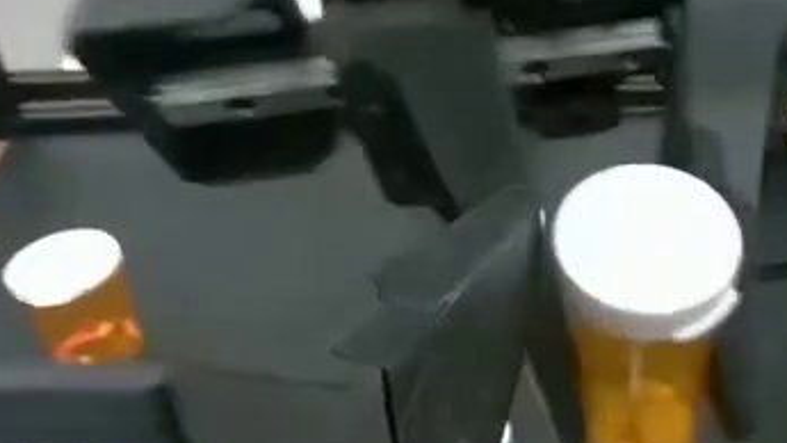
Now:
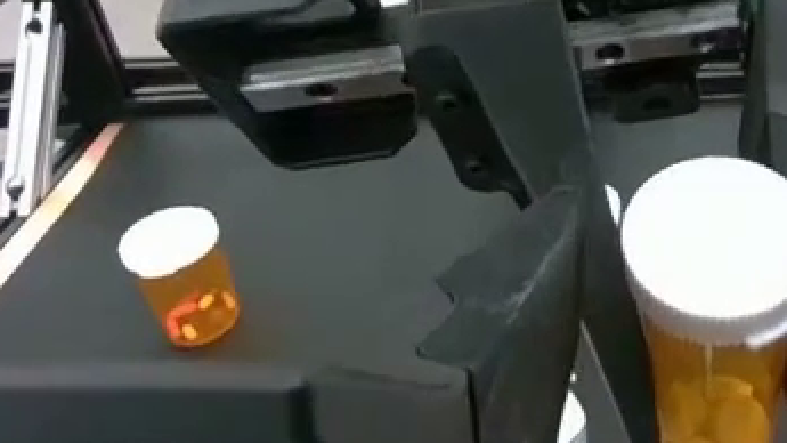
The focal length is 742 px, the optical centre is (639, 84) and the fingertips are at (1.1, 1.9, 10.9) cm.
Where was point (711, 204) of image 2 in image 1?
[638, 207]
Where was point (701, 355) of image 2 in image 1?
[628, 350]
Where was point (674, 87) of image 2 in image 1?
[595, 103]
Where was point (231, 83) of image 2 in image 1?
[143, 96]
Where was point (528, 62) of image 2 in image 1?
[457, 76]
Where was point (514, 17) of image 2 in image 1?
[444, 32]
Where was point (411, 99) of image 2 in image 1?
[334, 114]
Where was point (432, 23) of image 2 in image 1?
[363, 38]
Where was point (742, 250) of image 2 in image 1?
[668, 249]
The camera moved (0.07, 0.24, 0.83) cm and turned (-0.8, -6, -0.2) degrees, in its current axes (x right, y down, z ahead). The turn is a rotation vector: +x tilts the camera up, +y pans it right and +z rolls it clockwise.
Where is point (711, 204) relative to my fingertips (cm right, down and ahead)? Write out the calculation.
Same point in image 1: (638, 207)
Lens distortion: small
Without the rotation = (638, 207) rotated by (0.8, 6, 0.2) degrees = (715, 197)
Parallax in y = 197 - 204 = -7 px, too small to triangulate
Depth by eye ~ 10.3 cm
Right of the camera = (x - centre x) * depth / focal length = (711 - 639) * 10.3 / 742 = 1.0 cm
Down from the camera = (y - centre y) * depth / focal length = (204 - 84) * 10.3 / 742 = 1.7 cm
From the fingertips = (right, down, depth) - fingertips = (1.0, 1.7, 10.3) - (1.1, 1.9, 10.9) = (-0.1, -0.2, -0.6) cm
Between the fingers? yes
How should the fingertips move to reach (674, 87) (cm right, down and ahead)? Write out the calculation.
Same point in image 1: (595, 103)
Lens distortion: small
Without the rotation = (595, 103) rotated by (0.8, 6, 0.2) degrees = (673, 93)
Parallax in y = 93 - 87 = 6 px, too small to triangulate
Depth by eye ~ 17.6 cm
Right of the camera = (x - centre x) * depth / focal length = (674 - 639) * 17.6 / 742 = 0.8 cm
Down from the camera = (y - centre y) * depth / focal length = (87 - 84) * 17.6 / 742 = 0.1 cm
From the fingertips = (right, down, depth) - fingertips = (0.8, 0.1, 17.6) - (1.1, 1.9, 10.9) = (-0.3, -1.8, 6.7) cm
Between the fingers? no
